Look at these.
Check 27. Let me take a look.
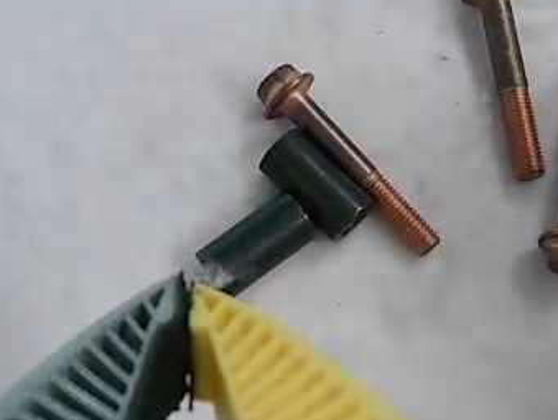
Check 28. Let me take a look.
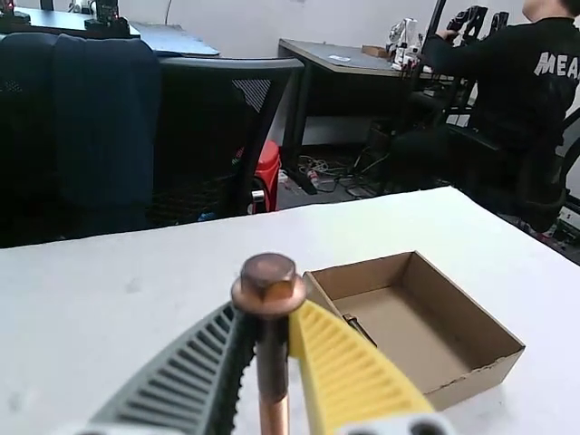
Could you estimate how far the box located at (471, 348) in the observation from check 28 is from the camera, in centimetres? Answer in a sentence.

Relative to the camera, the box located at (471, 348) in the observation from check 28 sits at a depth of 49 cm.

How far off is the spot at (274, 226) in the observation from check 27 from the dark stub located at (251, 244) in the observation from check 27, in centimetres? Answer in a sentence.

The Euclidean distance from the dark stub located at (251, 244) in the observation from check 27 to the spot at (274, 226) in the observation from check 27 measures 1 cm.

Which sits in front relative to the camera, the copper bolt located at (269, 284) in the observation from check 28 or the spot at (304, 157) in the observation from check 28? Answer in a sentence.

Of the copper bolt located at (269, 284) in the observation from check 28 and the spot at (304, 157) in the observation from check 28, nearest the camera position is the copper bolt located at (269, 284) in the observation from check 28.

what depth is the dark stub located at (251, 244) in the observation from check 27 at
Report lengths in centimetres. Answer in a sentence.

As far as I can tell, the dark stub located at (251, 244) in the observation from check 27 is 23 cm from the camera.

